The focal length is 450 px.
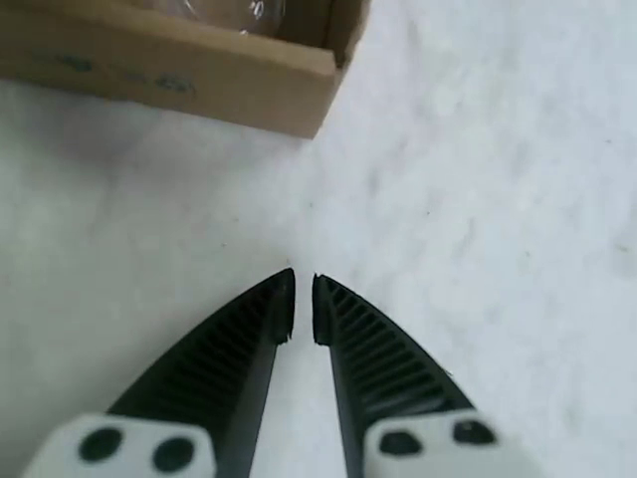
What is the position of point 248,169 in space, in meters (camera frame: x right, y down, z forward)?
(-0.028, -0.025, 0.158)

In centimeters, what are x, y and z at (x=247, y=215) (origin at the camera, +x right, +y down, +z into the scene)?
(-2.8, -0.8, 15.7)

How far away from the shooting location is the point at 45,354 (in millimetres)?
146

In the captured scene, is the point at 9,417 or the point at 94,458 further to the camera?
the point at 9,417

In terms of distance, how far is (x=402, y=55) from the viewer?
0.168 meters

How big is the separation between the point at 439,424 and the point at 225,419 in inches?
1.55

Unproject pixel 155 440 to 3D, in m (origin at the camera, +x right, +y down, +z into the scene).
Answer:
(-0.028, 0.033, 0.075)

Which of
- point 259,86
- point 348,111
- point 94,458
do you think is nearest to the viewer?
point 94,458

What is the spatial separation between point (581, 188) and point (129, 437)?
0.558 ft

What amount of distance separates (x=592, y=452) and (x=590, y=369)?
30mm

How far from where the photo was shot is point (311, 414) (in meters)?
0.155

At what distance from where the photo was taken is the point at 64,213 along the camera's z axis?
150mm

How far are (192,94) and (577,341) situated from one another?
0.519 feet

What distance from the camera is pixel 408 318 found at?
160 mm

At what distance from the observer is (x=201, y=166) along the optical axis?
0.513 feet

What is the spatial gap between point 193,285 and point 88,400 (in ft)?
0.161

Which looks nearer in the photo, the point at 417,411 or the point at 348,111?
the point at 417,411

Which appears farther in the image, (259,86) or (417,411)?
(259,86)

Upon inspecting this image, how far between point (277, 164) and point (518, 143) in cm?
9.1

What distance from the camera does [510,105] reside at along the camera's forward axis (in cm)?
17.2

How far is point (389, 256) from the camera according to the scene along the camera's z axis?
0.529 feet

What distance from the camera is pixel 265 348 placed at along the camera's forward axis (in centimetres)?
11.1

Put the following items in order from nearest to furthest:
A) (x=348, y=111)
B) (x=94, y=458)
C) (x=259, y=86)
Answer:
(x=94, y=458) → (x=259, y=86) → (x=348, y=111)
